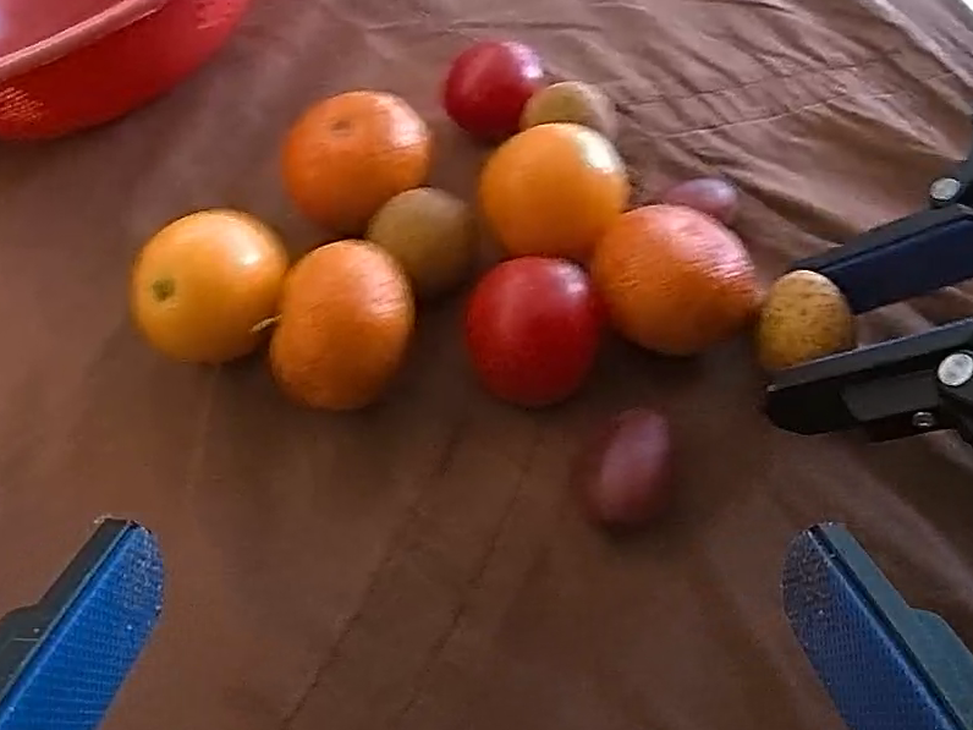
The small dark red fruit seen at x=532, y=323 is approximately 3.0 centimeters in width.
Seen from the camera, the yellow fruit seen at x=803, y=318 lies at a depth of 15.3 centimeters.
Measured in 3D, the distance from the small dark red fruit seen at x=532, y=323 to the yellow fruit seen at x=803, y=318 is 5.9 centimeters.
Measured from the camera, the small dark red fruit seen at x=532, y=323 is 15.8 centimeters away.
